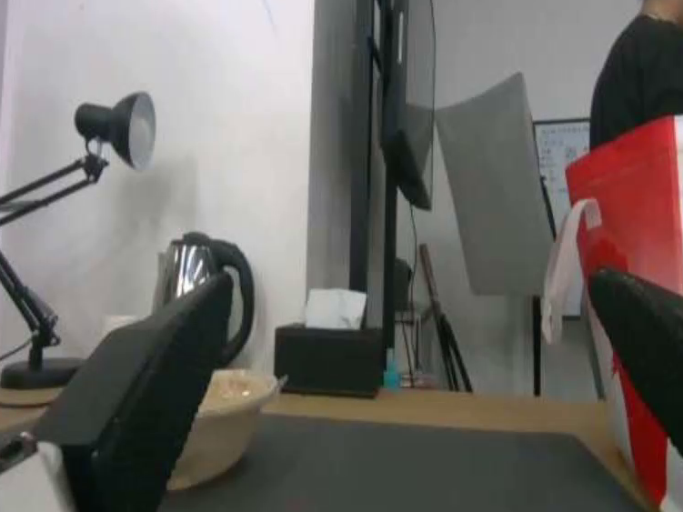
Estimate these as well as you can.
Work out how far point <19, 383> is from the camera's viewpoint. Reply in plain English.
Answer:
It's 86.3 cm away.
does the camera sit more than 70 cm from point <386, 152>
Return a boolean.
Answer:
True
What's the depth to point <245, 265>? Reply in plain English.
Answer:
Its depth is about 95.2 cm.
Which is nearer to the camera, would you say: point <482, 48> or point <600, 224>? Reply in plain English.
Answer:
It looks like point <600, 224> is nearer.
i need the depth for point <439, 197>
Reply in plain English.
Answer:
I'd estimate 315.8 cm.
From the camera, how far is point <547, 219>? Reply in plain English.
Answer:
Somewhere near 160.6 cm.
